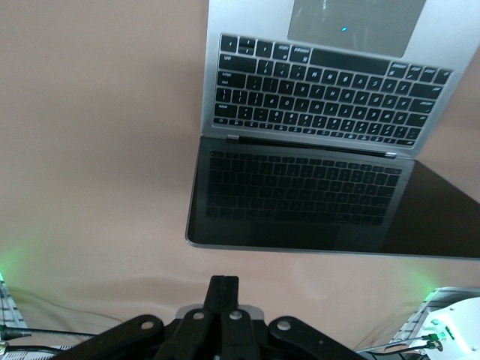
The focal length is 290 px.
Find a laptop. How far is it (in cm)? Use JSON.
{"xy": [327, 94], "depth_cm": 34.4}
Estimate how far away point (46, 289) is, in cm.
51.0
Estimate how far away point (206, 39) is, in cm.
30.8
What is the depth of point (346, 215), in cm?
26.5
